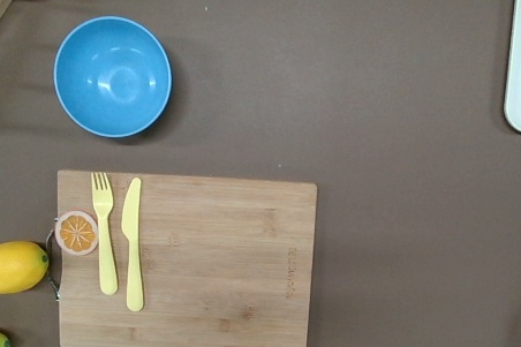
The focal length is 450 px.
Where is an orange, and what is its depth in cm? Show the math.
Position in the image: (77, 234)
Edge pixels: (76, 211), (76, 255)
Size in the image = 255 - 211 = 44 px
True size ≈ 5.7 cm
Distance = focal length × true size / size in the image = 450 × 5.7 / 44 = 58.3 cm
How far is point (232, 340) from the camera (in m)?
0.592
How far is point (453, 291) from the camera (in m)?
0.596
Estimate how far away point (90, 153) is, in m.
0.570
